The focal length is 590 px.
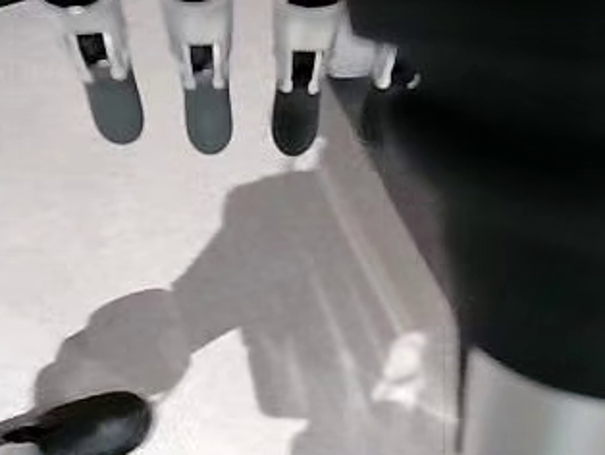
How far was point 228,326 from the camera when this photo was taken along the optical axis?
626 mm

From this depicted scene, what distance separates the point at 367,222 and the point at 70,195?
1.094 feet

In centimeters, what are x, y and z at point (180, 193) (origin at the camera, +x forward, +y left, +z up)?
(67.1, 13.8, 3.6)

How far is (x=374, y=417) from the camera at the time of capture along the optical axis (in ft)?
2.06

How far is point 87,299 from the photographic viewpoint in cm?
59.8

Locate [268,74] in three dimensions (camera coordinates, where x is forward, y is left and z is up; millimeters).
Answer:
(747, 42, 175)

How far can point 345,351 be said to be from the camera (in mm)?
647

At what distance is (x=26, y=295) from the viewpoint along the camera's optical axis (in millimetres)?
582

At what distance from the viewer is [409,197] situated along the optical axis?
724 mm

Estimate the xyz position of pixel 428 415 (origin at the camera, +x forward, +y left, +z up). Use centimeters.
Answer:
(64.3, -14.2, -20.9)

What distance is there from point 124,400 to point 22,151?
292 mm

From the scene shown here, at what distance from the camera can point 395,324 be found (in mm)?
671

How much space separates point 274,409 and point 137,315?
0.585 ft

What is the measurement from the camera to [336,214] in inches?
27.58

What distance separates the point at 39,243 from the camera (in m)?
0.61

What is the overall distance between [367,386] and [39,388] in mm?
347
